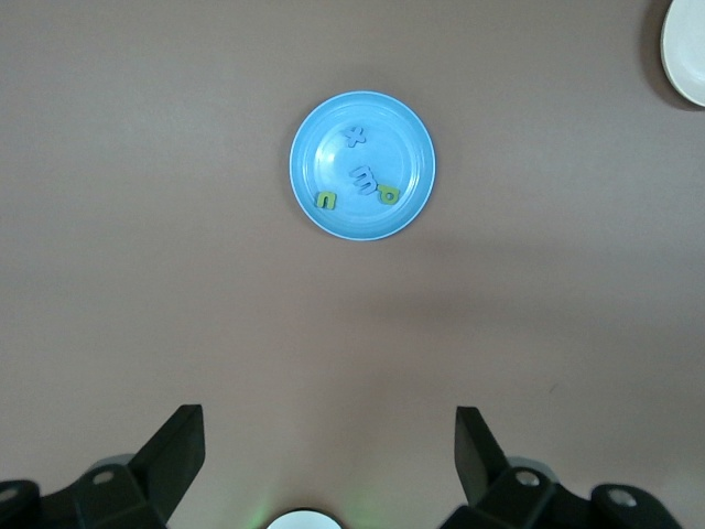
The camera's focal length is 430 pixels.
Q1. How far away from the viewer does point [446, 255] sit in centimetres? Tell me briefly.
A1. Roughly 63.9 centimeters from the viewpoint.

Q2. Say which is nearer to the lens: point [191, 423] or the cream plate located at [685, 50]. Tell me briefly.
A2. It's point [191, 423].

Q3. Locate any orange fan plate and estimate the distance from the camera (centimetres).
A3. This photo doesn't show any orange fan plate.

